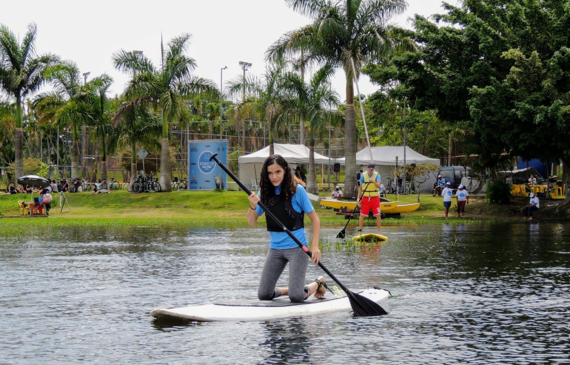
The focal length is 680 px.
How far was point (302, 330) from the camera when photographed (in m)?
6.45

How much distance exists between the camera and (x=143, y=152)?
3662 cm

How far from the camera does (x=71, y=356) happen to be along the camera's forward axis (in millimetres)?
5531

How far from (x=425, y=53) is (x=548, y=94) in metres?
5.60

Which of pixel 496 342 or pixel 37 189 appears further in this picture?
pixel 37 189

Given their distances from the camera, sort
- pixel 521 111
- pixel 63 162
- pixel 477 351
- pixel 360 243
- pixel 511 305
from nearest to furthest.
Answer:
pixel 477 351 → pixel 511 305 → pixel 360 243 → pixel 521 111 → pixel 63 162

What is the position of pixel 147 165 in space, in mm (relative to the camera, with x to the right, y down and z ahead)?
(-12178, -1501, 59938)

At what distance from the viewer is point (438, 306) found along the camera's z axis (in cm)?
768

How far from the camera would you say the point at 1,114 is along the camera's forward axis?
40375mm

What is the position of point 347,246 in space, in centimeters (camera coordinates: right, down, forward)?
(134, 137, 1455)

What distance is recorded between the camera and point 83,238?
57.7 feet

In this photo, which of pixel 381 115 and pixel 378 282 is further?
pixel 381 115

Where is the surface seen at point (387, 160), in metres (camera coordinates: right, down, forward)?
(6.06, -1.30, 40.12)

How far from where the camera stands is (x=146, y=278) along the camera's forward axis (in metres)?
10.1

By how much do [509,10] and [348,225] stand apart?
11.1 metres

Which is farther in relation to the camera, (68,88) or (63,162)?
(63,162)

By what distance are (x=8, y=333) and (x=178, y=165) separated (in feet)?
189

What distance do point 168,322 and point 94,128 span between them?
37.0m

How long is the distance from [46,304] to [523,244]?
11.0 metres

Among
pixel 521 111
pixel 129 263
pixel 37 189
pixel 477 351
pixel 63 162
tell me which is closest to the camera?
pixel 477 351

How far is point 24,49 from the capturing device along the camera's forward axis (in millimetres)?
38469

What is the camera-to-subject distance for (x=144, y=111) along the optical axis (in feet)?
130

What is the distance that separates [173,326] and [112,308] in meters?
1.26
